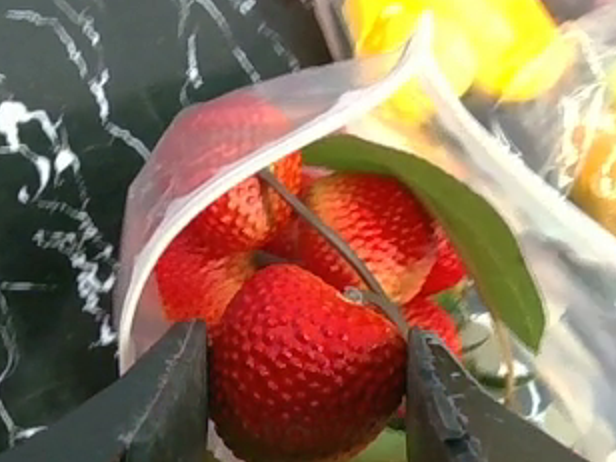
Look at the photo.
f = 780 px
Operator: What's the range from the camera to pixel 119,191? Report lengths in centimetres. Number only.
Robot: 35.9
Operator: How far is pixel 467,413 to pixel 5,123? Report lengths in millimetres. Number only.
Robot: 301
